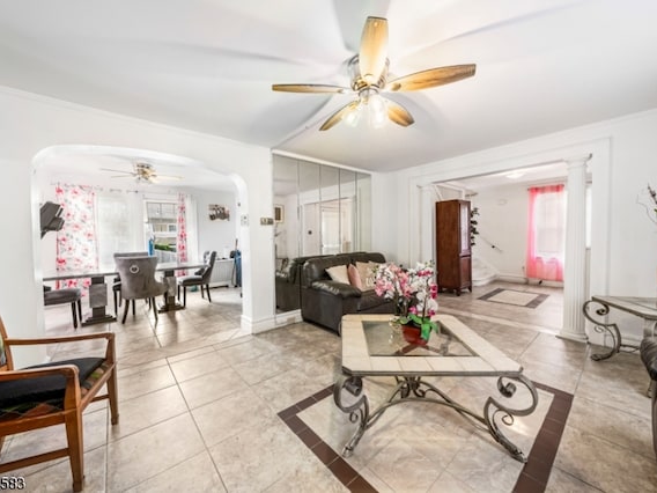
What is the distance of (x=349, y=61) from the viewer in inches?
66.0

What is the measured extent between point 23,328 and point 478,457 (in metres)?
3.43

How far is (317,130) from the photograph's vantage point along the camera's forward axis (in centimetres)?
291

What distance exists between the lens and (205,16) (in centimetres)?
138

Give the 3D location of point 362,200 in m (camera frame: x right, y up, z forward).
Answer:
(0.66, 0.87, 4.94)

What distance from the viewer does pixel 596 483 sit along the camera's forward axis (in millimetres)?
1251

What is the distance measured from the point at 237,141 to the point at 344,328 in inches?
102

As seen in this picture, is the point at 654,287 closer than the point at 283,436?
No

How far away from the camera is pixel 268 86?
6.64 feet

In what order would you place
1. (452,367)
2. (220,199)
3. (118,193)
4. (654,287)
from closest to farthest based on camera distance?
(452,367) → (654,287) → (118,193) → (220,199)

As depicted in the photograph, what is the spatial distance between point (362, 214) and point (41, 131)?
4.10 meters

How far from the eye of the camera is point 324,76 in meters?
1.90

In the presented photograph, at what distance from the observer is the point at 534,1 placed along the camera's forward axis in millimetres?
1274

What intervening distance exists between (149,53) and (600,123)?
165 inches

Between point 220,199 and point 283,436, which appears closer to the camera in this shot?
point 283,436

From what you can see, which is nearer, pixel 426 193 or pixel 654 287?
pixel 654 287

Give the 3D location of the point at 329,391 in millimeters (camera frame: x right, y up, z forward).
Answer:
(9, -1149, 2063)

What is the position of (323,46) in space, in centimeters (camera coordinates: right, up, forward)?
(-3, 121, 158)

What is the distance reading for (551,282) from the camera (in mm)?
5739

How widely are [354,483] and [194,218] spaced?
20.5 feet

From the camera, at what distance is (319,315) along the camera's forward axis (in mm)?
3443

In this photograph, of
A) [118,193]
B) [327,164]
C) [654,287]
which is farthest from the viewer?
[118,193]

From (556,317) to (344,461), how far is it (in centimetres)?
390
